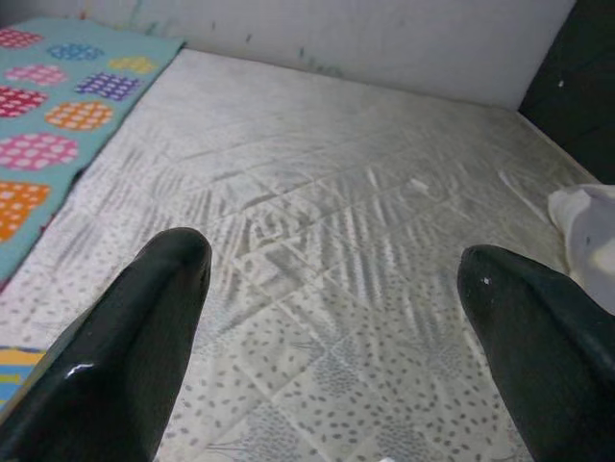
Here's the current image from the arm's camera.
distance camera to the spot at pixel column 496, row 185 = 931 millimeters.
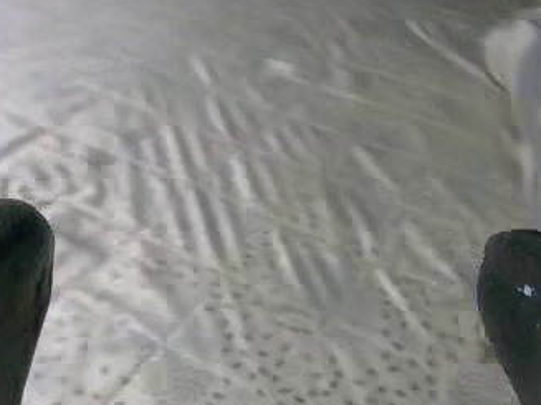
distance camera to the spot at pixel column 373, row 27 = 1043 millimeters.
